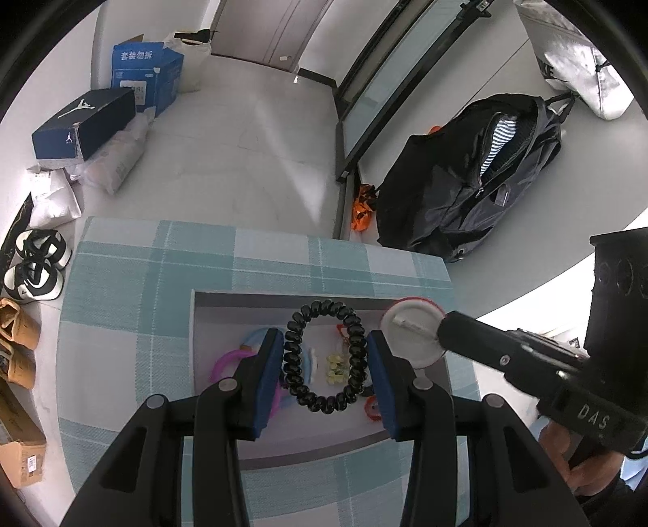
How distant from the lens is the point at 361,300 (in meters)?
0.168

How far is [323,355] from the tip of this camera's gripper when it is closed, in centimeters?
7.3

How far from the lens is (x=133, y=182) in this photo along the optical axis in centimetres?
60.1

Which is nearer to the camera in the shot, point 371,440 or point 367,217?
point 371,440

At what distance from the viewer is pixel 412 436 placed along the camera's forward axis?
0.204ft

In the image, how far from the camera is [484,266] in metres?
0.443

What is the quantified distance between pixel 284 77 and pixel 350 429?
2.151m

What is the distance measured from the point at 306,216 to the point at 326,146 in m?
0.535

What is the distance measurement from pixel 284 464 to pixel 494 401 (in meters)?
0.102

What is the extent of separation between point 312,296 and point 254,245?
94 millimetres

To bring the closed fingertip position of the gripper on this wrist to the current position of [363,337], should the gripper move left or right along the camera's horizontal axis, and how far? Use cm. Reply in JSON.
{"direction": "right", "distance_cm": 2.0}

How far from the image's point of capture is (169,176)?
2.229ft

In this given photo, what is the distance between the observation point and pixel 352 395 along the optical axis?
0.108m

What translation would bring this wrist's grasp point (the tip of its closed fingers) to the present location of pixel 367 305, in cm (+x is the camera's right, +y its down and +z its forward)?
(3.1, -1.4, 4.7)

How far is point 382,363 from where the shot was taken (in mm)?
89

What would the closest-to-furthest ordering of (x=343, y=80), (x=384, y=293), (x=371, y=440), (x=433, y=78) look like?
1. (x=371, y=440)
2. (x=384, y=293)
3. (x=433, y=78)
4. (x=343, y=80)

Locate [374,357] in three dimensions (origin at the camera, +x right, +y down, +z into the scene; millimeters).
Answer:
(21, 33, 97)

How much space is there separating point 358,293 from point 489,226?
33.5 centimetres

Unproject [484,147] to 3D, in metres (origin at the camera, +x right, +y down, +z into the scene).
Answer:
(0.215, -0.174, 0.251)

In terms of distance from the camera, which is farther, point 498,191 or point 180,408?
point 498,191

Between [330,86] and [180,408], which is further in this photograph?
[330,86]

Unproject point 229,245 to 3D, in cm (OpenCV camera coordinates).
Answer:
(-8.1, -2.7, 20.4)

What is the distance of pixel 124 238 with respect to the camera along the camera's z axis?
0.159m

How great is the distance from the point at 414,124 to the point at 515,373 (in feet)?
2.752

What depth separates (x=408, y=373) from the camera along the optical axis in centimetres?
8.2

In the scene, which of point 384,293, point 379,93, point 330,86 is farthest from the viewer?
point 330,86

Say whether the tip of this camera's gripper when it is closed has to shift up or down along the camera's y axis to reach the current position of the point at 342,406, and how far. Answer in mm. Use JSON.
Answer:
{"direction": "down", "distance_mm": 27}
